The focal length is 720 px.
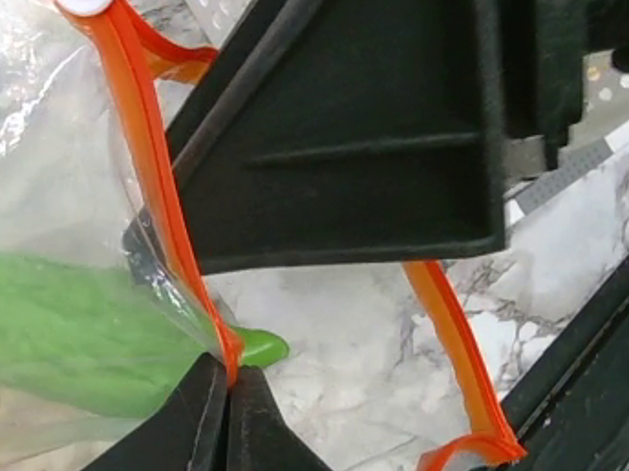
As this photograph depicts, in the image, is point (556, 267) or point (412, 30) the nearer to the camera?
point (412, 30)

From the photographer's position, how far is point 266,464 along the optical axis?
8.7cm

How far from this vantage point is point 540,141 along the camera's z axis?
154 mm

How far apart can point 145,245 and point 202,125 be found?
29 millimetres

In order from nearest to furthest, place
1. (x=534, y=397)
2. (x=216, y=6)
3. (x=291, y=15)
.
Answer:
(x=291, y=15) < (x=216, y=6) < (x=534, y=397)

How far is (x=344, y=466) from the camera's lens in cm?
38.3

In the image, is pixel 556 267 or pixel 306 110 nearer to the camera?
pixel 306 110

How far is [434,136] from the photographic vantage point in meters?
0.141

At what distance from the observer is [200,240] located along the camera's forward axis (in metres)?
0.155

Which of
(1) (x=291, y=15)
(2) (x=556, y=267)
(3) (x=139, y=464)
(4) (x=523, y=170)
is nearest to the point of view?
(3) (x=139, y=464)

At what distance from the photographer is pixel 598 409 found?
46.7 cm

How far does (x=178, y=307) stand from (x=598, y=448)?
1.283ft

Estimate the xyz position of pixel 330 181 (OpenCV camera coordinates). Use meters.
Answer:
(0.003, -0.011, 0.150)

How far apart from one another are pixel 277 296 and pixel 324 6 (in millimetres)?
271

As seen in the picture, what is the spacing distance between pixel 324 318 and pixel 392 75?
274 mm

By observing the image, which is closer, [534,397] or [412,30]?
[412,30]

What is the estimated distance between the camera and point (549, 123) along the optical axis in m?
0.151

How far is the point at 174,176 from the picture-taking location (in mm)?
149

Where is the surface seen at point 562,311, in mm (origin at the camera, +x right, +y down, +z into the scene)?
(161, 50, 477)

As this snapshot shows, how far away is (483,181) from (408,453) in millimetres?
294

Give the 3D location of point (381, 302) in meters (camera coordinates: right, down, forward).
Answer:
(0.038, 0.040, 0.422)

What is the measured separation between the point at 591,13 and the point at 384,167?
5.5 cm

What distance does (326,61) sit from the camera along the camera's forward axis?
141mm
